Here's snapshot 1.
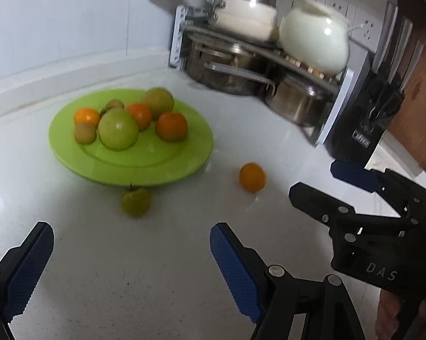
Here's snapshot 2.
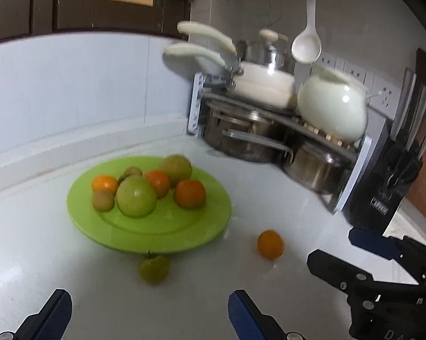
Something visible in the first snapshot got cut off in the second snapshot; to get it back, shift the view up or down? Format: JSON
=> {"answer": "down"}
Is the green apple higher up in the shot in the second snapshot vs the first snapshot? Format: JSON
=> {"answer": "no"}
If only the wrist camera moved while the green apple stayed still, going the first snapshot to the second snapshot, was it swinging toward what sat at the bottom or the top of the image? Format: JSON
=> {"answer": "the top"}
